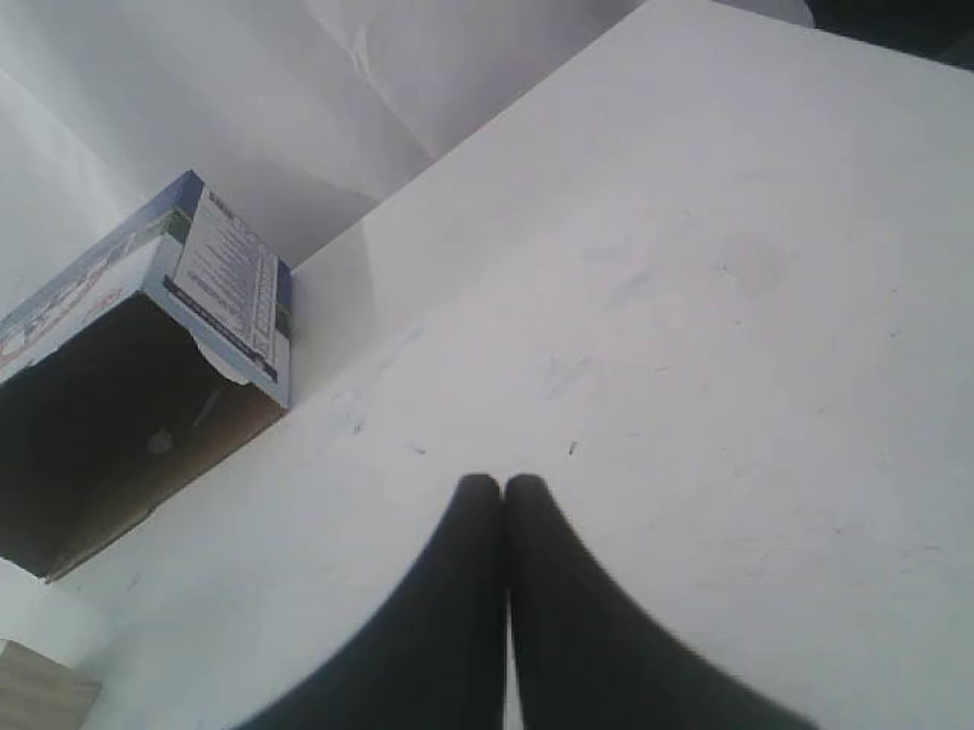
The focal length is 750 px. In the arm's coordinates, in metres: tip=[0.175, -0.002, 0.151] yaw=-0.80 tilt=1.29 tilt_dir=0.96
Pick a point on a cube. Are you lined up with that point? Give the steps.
Cube: at (38, 688)
Going straight down, the gripper lands: below the image
Error right in the image ≈ -0.362 m
Error up in the image ≈ 0.116 m
Image right, in the arm's axes = (cos(yaw), sin(yaw)) = (cos(-0.80), sin(-0.80)) = (0.697, -0.717)
Image up, in the arm's axes = (-sin(yaw), cos(yaw)) = (0.717, 0.697)
Move = error right × image right + error up × image up = -0.362 × (0.697, -0.717) + 0.116 × (0.717, 0.697) = (-0.169, 0.340) m
New position = tip + move = (0.175, -0.002) + (-0.169, 0.340) = (0.006, 0.338) m
Distance to move = √((-0.169)² + 0.340²) = 0.380 m
Lined up (within 0.02 m)? 0.380 ≥ 0.02, so no
